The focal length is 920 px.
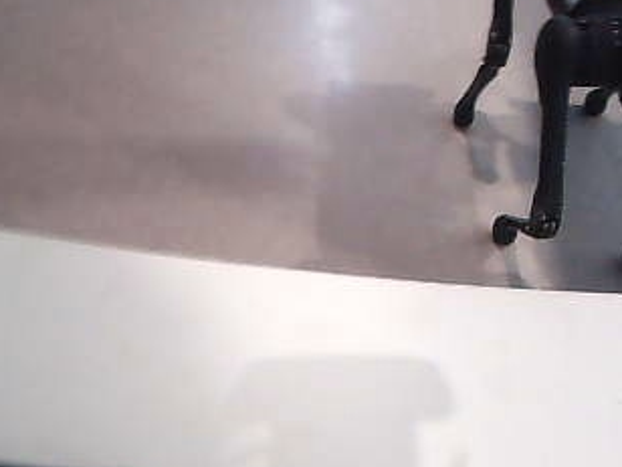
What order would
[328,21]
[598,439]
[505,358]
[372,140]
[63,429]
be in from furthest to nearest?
[328,21] > [372,140] > [505,358] > [598,439] > [63,429]

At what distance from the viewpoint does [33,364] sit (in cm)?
38.7

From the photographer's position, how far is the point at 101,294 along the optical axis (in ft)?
1.399

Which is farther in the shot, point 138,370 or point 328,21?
point 328,21

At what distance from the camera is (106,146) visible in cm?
176.7

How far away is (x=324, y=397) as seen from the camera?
1.282ft

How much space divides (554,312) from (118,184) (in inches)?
51.64

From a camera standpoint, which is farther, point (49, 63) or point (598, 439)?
point (49, 63)

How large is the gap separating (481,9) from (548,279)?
41.67 inches

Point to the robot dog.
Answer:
(620,21)

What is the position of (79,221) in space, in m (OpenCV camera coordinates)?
(-0.400, -0.021, 1.576)

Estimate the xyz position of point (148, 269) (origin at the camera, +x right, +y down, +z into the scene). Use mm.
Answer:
(-79, 18, 443)

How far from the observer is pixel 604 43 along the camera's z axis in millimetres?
1326

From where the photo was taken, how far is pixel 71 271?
1.430 ft

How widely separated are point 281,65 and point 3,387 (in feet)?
5.803

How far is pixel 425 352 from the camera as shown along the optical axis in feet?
1.375

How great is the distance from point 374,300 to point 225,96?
1.563 metres

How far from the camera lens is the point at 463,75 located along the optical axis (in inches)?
84.08
